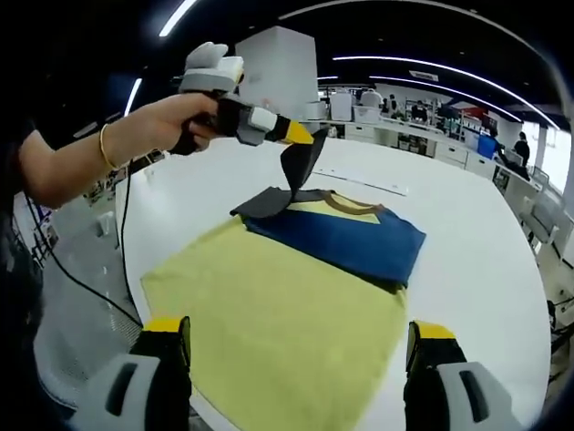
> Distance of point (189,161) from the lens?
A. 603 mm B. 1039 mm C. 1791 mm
B. 1039 mm
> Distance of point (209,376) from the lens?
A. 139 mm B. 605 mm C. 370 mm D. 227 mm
A. 139 mm
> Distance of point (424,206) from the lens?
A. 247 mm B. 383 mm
B. 383 mm
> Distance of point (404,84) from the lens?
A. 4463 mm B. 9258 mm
A. 4463 mm
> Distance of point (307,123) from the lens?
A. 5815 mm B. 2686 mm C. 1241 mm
B. 2686 mm
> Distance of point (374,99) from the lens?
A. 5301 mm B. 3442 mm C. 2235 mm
B. 3442 mm
